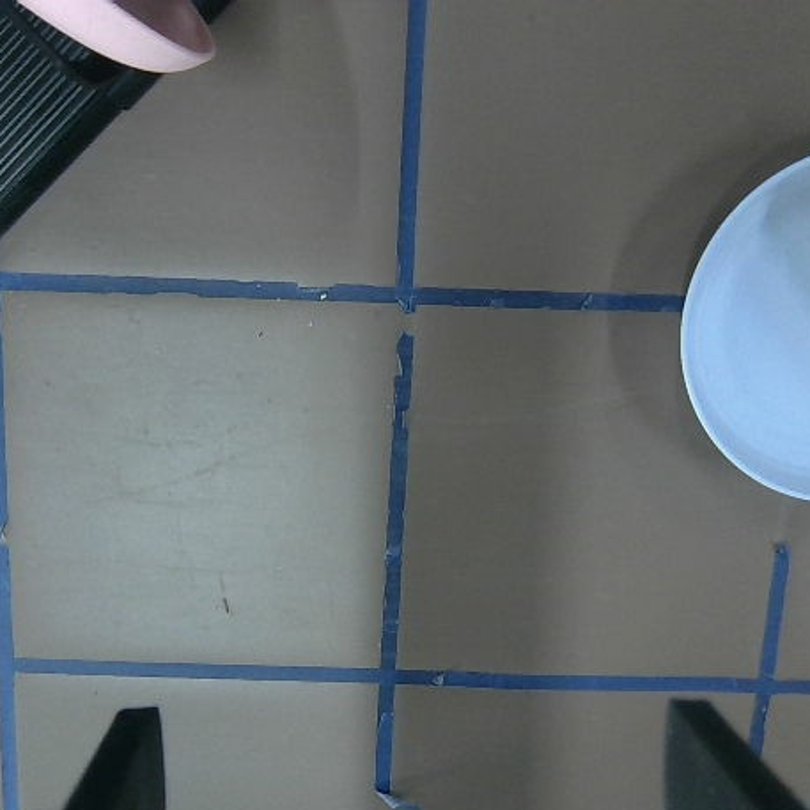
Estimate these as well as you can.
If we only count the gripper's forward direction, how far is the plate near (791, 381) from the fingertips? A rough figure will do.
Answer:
It's 33 cm.
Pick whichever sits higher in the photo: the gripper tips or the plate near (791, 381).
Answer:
The plate near (791, 381) is higher in the photo.
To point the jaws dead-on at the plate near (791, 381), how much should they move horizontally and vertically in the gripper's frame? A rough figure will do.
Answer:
It's 25 cm to the right and 5 cm up.
